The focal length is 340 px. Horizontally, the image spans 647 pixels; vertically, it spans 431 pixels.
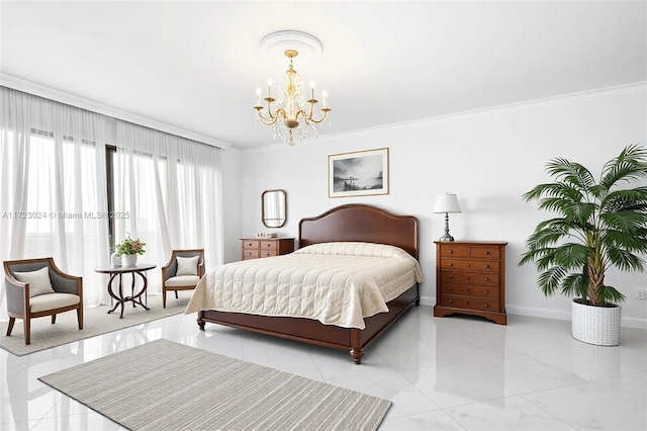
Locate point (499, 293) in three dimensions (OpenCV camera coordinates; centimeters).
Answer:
(200, 89, 386)

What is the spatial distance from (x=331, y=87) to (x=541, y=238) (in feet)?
8.84

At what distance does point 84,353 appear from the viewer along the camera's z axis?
2.97 metres

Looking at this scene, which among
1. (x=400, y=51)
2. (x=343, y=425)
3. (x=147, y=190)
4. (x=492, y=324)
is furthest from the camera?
(x=147, y=190)

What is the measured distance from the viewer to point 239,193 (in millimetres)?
6719

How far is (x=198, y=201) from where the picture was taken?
581 cm

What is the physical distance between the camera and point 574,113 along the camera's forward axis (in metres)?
3.96

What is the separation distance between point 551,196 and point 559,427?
2.88m

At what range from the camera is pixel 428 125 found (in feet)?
15.8

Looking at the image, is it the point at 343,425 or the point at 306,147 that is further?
the point at 306,147

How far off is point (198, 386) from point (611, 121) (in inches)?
191

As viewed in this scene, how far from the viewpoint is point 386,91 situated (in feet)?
12.6

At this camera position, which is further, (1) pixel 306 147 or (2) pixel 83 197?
(1) pixel 306 147

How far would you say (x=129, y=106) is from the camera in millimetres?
4316

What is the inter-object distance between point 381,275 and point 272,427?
5.53 feet

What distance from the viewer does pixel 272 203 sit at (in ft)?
20.5

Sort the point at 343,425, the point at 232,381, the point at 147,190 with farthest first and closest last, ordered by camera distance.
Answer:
the point at 147,190
the point at 232,381
the point at 343,425

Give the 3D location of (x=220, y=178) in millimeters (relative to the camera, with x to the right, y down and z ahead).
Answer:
(-1880, -676, 6238)

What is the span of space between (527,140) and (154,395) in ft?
15.2

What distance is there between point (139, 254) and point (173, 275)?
21.6 inches

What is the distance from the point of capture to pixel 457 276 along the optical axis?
161 inches

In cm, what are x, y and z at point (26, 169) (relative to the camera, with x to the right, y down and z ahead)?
(-330, -51, 379)

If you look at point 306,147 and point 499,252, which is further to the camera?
point 306,147
